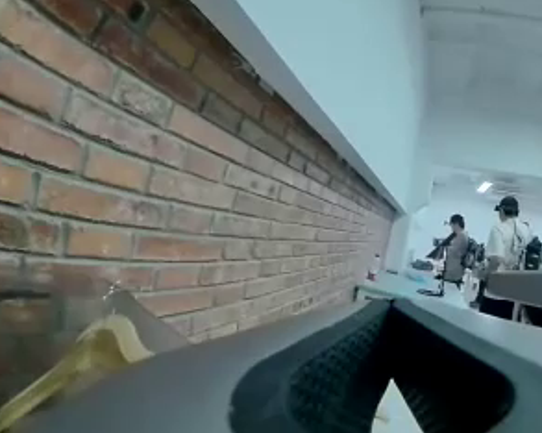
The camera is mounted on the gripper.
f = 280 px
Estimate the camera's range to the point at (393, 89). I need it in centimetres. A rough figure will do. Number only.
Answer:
126
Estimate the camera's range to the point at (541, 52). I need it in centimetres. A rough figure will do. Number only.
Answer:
140
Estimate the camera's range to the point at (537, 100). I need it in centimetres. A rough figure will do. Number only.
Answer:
196
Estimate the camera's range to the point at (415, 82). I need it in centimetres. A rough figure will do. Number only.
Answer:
181
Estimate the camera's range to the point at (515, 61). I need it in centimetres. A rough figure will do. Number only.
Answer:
170
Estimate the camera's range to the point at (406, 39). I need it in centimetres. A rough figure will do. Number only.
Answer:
126
